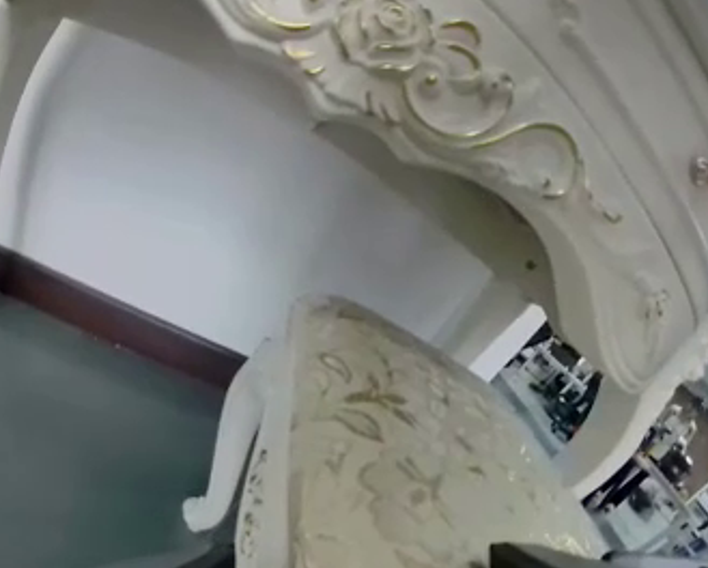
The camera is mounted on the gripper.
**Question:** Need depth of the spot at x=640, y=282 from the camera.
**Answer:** The camera is separated from the spot at x=640, y=282 by 18.8 centimetres.

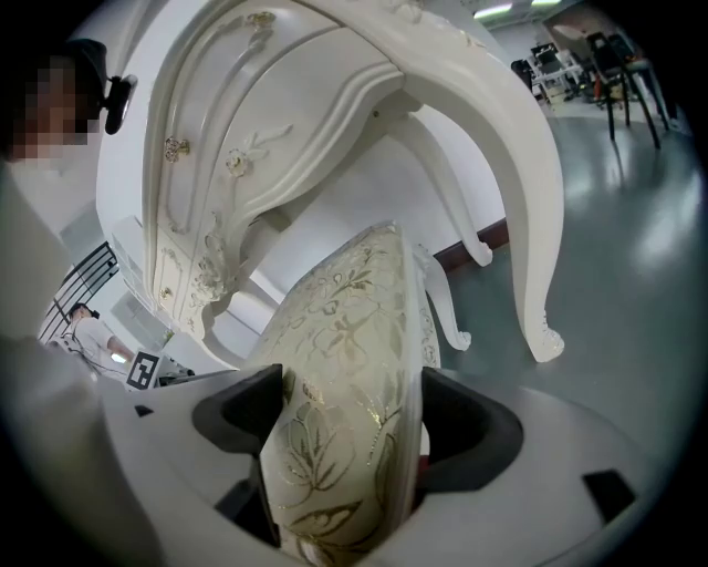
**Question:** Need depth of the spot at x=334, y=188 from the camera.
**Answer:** The camera is separated from the spot at x=334, y=188 by 51.2 centimetres.

